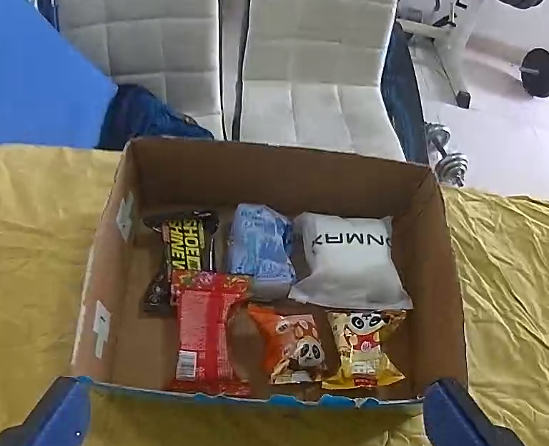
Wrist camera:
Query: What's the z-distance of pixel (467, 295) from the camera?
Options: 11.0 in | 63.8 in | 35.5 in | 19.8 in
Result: 19.8 in
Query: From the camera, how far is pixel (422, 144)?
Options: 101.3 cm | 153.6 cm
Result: 153.6 cm
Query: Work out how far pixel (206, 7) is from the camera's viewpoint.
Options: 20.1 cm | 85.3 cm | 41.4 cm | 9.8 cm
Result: 85.3 cm
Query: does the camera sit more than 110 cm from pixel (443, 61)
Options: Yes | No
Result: Yes
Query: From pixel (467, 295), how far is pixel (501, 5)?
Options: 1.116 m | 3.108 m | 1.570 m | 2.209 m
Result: 2.209 m
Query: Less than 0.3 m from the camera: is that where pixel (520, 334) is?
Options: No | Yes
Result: No
